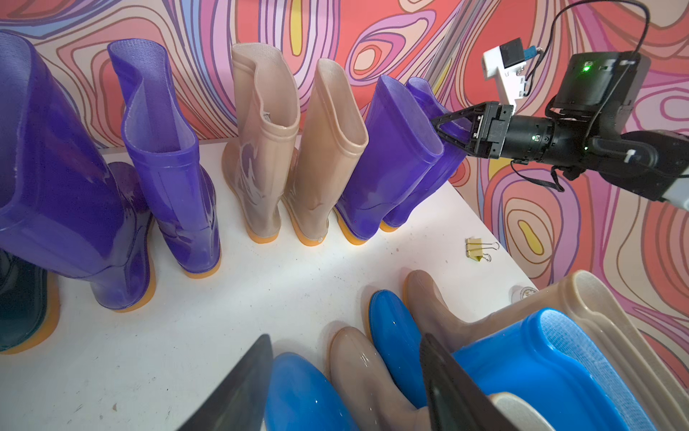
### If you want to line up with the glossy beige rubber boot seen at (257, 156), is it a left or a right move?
left

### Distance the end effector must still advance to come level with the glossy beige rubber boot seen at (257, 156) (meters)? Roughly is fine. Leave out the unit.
0.22

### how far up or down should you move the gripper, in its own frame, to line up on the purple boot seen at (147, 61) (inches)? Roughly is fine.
up 4

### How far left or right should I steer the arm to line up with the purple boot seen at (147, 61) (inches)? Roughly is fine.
left 7

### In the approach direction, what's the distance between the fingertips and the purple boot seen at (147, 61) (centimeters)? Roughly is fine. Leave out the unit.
20

